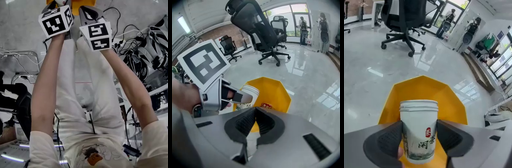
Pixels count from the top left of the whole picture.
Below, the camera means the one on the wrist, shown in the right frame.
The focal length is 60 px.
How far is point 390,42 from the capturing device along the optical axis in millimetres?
791

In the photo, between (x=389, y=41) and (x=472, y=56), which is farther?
(x=472, y=56)

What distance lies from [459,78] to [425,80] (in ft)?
3.045

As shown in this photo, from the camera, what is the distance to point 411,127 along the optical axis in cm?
7.9

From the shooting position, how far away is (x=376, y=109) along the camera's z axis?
0.937 ft

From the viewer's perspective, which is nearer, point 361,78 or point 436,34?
point 361,78

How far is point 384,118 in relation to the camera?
99 millimetres

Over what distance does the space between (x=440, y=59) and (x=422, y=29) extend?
2.808 metres

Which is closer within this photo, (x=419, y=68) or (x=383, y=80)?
(x=383, y=80)

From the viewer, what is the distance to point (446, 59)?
4.016 ft

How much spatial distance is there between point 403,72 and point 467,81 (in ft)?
3.414

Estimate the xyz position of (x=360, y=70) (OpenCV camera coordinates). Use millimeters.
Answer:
(-537, -122, 359)

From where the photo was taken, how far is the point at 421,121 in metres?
0.080

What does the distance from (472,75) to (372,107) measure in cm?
188.4

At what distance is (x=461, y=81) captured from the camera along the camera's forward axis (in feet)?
3.018

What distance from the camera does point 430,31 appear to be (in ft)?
9.016

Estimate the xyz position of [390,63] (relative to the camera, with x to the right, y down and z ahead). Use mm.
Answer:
(-353, -201, 539)
